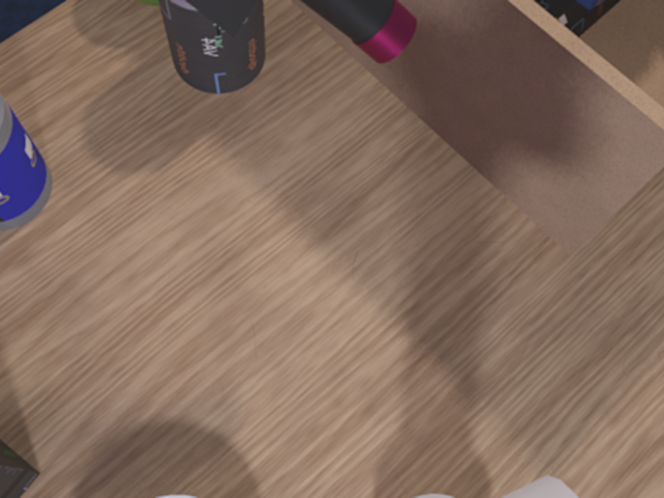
Prompt: So how far away from us is pixel [454, 19] in this picture?
Response: 47.7 centimeters

Prompt: checking depth order, pixel [53, 37] or pixel [286, 431] nearer the camera?
Response: pixel [286, 431]

Prompt: how far away is pixel [286, 431] from pixel [11, 466]
Response: 17.1 centimeters

Prompt: Work out whether pixel [6, 151] or pixel [543, 227] is the more distant one.
Response: pixel [543, 227]

Prompt: Does the camera see pixel [355, 184] at a greater distance than pixel [11, 466]? Answer yes or no.
Response: yes

Prompt: Give the 3D distance separating pixel [6, 151] and pixel [355, 184].
Response: 24.5 centimeters

